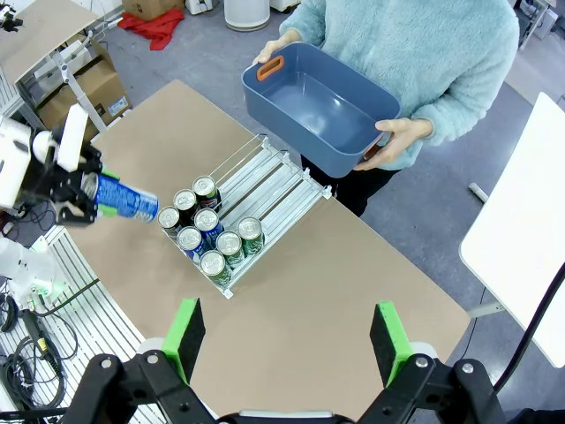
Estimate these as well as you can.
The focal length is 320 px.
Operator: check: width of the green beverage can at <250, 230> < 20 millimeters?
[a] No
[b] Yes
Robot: [a] No
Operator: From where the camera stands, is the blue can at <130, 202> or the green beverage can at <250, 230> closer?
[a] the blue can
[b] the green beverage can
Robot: [a] the blue can
